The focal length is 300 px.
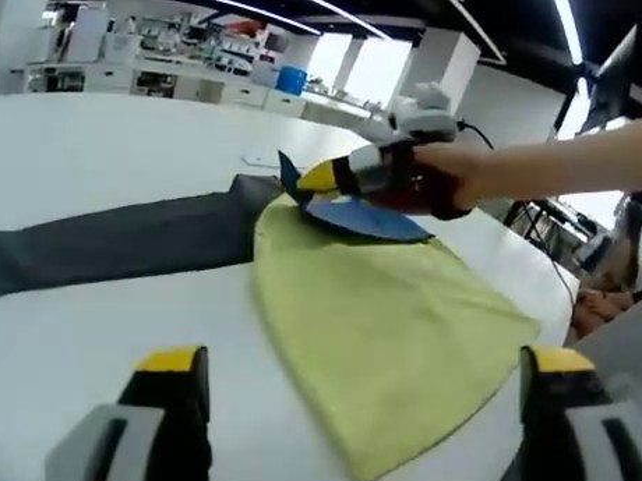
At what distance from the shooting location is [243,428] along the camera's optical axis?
0.504 feet

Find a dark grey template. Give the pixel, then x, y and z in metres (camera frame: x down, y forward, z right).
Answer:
(116, 241), at (0.004, 0.247, -0.210)

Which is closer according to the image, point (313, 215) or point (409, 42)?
point (313, 215)

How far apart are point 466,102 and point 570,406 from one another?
228.94 inches

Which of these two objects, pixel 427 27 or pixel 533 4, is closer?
pixel 533 4

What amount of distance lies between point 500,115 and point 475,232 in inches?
195.80

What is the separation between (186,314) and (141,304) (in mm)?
40

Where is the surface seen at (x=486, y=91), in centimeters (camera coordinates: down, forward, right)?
(-273.8, 424.1, 294.2)

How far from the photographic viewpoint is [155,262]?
248mm

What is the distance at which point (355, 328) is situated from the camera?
262 millimetres

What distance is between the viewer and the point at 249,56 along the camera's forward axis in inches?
197.43

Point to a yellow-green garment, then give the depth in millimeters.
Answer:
[387,325], 277 millimeters

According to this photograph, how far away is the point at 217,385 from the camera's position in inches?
6.87

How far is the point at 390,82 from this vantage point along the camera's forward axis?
507.5 cm

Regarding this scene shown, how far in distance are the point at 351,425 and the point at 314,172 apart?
0.841 ft

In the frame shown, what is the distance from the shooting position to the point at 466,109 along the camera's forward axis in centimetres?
456.5

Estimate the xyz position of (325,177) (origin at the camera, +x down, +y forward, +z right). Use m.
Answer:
(-0.069, 0.320, 0.005)

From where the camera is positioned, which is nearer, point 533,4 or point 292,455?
point 292,455

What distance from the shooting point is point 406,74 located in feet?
13.89

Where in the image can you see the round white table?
[73,151]
